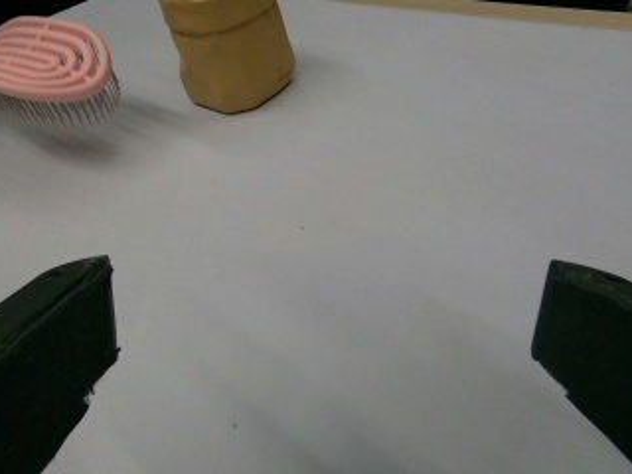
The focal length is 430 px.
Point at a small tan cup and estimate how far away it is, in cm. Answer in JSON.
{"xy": [230, 32], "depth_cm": 26.9}
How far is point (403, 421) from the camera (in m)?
0.14
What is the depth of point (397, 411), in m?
0.15
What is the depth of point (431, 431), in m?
0.14
